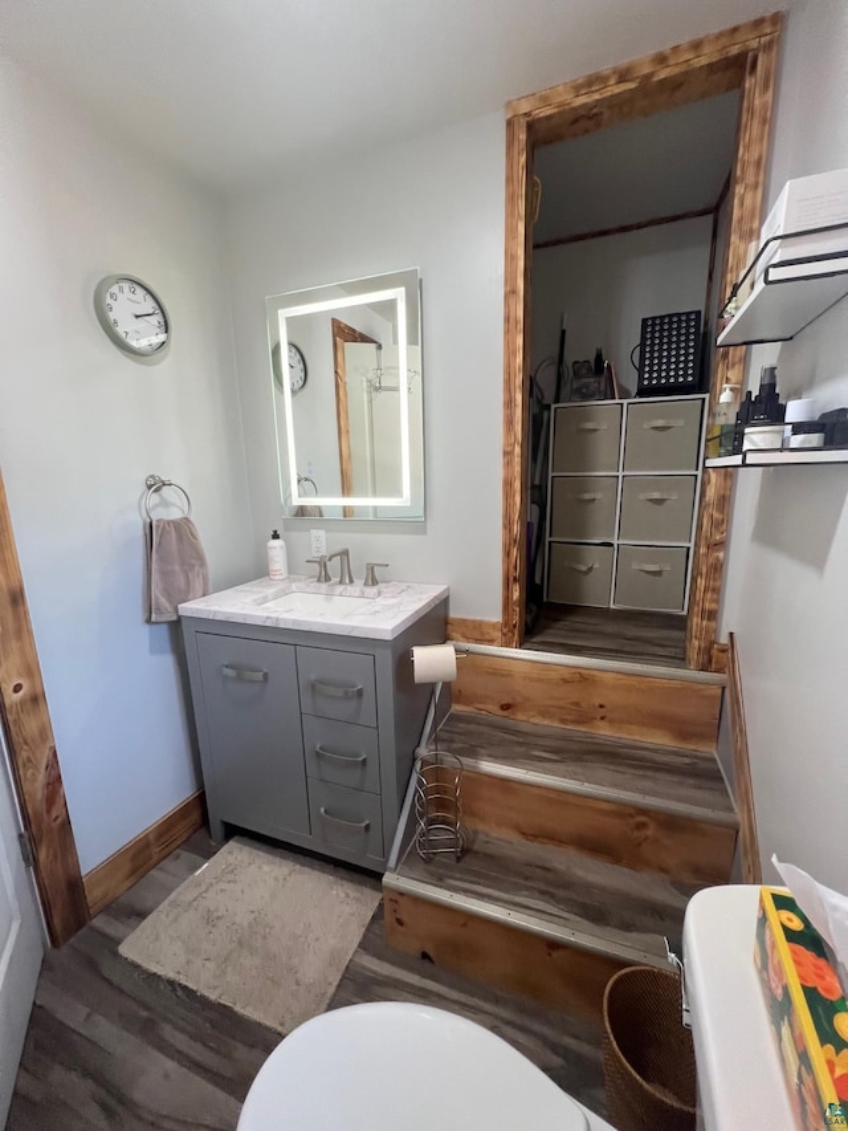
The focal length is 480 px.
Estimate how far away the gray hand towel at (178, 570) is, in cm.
169.4
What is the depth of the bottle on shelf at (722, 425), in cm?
131.9
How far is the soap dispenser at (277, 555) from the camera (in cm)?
203.7
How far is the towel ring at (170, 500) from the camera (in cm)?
169.5
